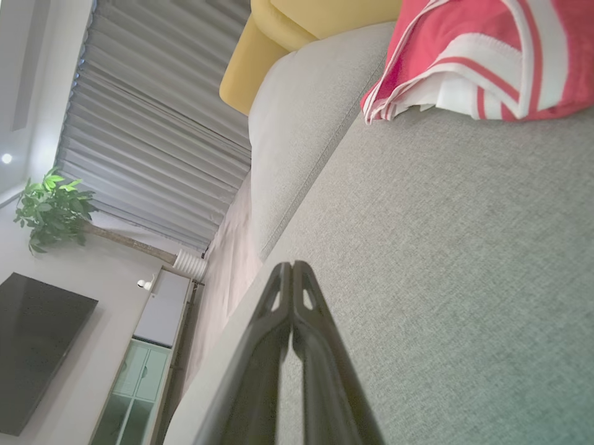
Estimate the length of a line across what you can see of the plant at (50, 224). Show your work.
Physical size ≈ 80.0 cm
Edges: (41, 253), (65, 178)
Size in pixels = √((65 − 41)² + (253 − 178)²) = 79 px
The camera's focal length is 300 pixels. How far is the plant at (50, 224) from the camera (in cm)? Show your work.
Distance = focal length × physical size / size in pixels = 300 × 80.0 / 79 = 303.8 cm
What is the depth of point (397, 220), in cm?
21.4
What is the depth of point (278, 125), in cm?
91.9
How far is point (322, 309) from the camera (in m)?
0.081
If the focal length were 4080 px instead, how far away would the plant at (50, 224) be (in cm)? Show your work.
Distance = focal length × physical size / size in pixels = 4080 × 80.0 / 79 = 4131.6 cm
